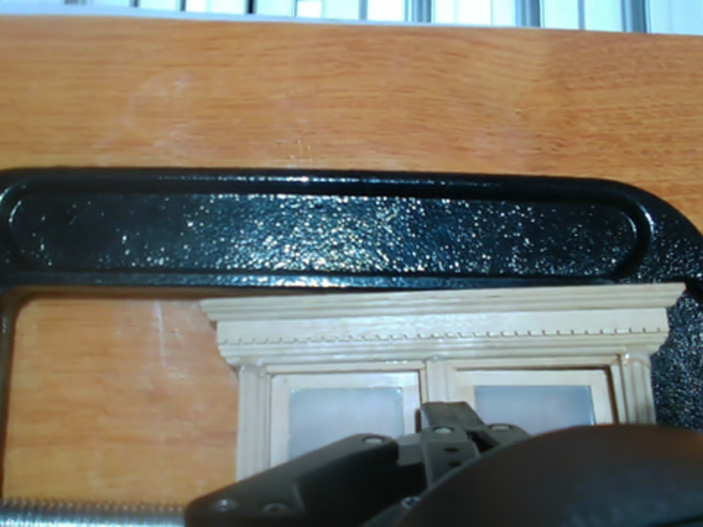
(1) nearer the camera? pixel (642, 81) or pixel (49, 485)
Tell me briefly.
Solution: Pixel (49, 485), it seems.
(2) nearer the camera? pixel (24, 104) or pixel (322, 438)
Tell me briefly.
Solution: Pixel (322, 438), it seems.
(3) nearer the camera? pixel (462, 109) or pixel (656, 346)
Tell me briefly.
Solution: Pixel (656, 346), it seems.
